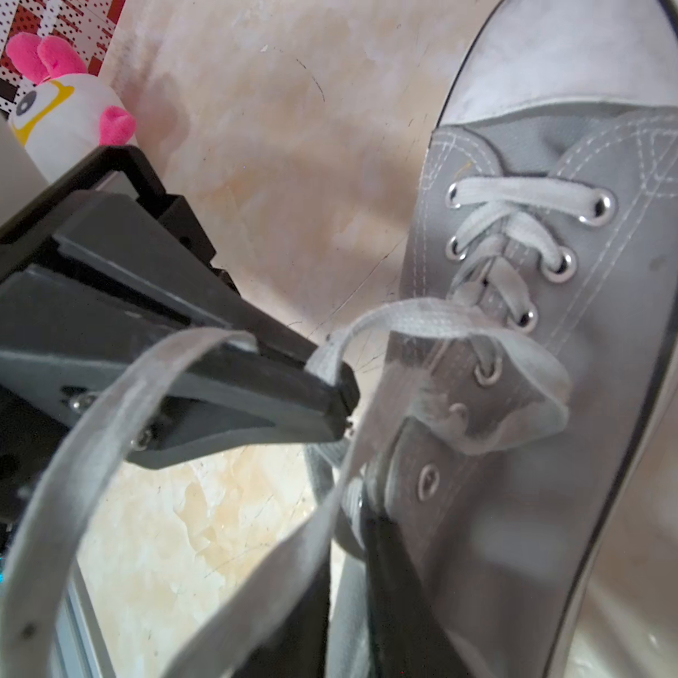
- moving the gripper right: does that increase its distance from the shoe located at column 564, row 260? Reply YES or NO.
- NO.
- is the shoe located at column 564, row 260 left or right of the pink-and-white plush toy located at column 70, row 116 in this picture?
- Right.
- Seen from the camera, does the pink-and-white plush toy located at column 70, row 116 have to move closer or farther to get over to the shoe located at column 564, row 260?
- Closer.
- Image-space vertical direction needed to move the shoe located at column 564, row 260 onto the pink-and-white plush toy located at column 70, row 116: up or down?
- Up.
